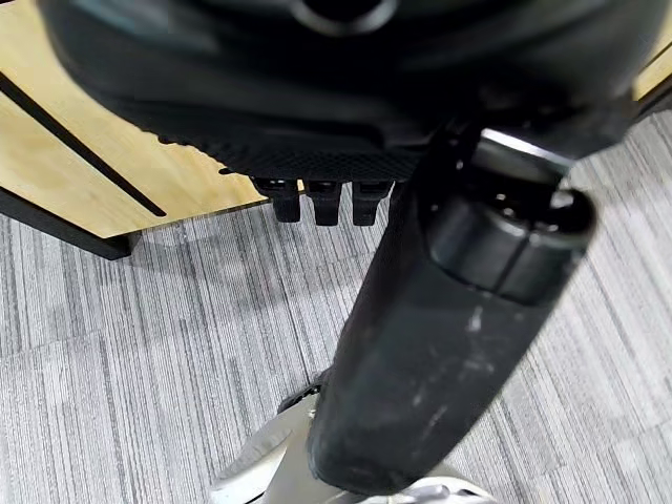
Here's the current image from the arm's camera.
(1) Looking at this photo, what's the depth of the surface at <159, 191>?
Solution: 50.4 centimeters
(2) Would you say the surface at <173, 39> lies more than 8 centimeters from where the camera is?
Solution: no
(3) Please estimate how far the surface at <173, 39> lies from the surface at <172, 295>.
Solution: 66.3 centimeters
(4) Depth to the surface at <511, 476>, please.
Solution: 58.5 centimeters
